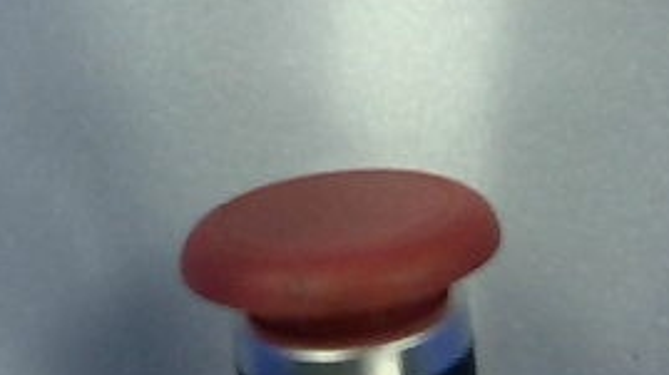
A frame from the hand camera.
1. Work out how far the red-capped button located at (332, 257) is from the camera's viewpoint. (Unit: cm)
13.2 cm
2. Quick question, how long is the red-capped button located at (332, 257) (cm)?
3.7 cm
